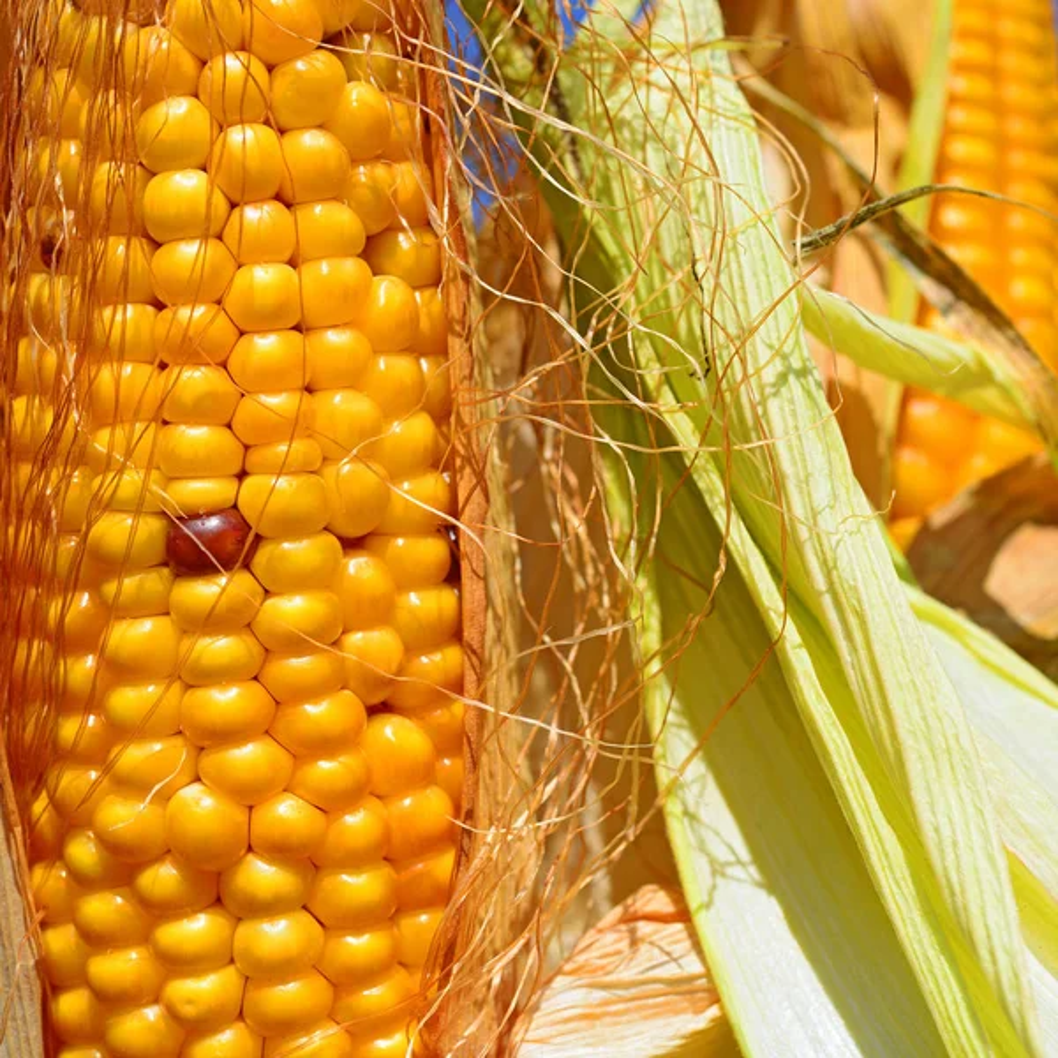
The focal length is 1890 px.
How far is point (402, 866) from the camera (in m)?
0.18
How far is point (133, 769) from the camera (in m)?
0.17
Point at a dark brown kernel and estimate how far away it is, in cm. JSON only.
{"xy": [208, 543], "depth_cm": 17.2}
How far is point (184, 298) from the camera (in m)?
0.17
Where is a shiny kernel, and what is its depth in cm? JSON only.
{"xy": [320, 723], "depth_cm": 17.4}
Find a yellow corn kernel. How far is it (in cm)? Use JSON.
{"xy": [247, 769], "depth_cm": 17.2}
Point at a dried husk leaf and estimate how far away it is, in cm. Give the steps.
Location: (632, 990)
Edge pixels: (515, 1051), (700, 960)
Span in the image = sqrt((700 - 515)**2 + (1051 - 960)**2) = 206 px
Real span ~ 2.1 cm
Depth = focal length * real span / span in the image = 1890 * 2.1 / 206 = 19.3 cm
